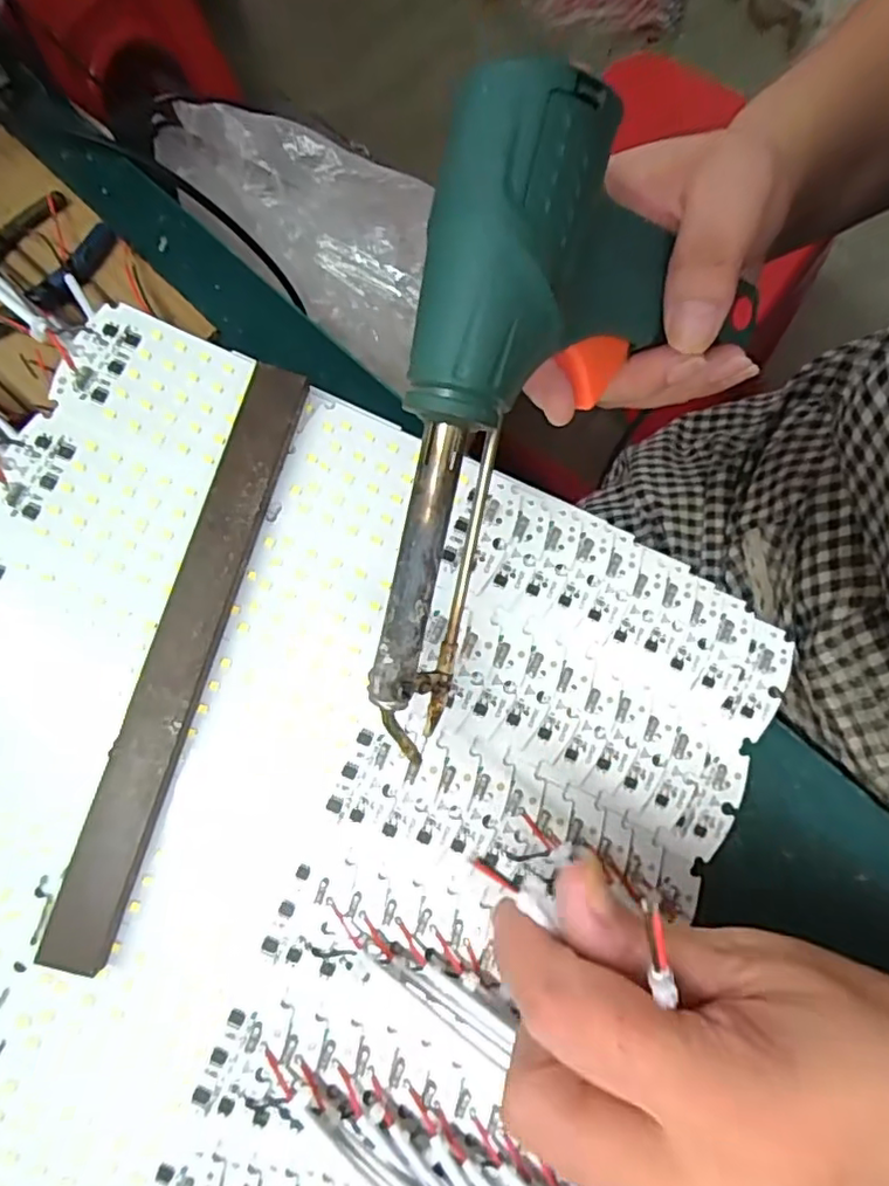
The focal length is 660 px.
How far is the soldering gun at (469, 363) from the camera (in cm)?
21.4
